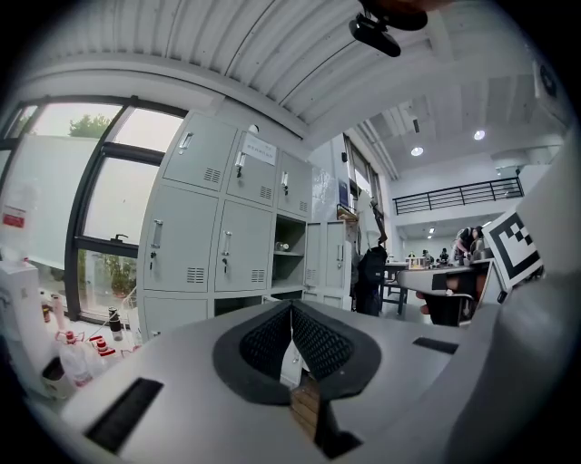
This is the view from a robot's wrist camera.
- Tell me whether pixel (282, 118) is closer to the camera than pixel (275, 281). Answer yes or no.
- no
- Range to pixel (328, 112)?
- ~1.40m
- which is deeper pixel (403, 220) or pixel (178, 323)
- pixel (403, 220)
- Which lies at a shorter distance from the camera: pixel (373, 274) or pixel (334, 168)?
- pixel (373, 274)
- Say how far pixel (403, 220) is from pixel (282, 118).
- ~6.51m
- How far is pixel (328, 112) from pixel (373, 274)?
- ~2.06m
